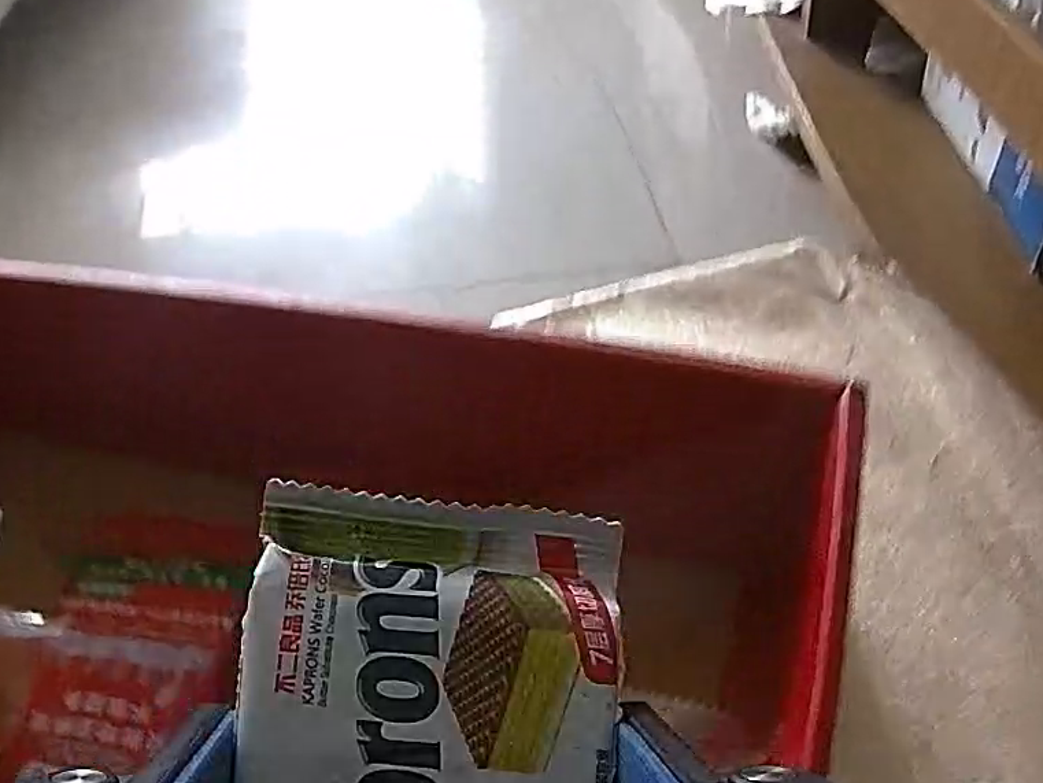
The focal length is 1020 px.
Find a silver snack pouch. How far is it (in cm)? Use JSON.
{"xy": [428, 654], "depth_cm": 13.1}
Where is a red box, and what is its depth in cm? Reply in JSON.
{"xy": [724, 475], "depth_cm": 23.7}
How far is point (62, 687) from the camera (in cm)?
24.9
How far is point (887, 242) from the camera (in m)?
0.591
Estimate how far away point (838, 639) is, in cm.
17.4
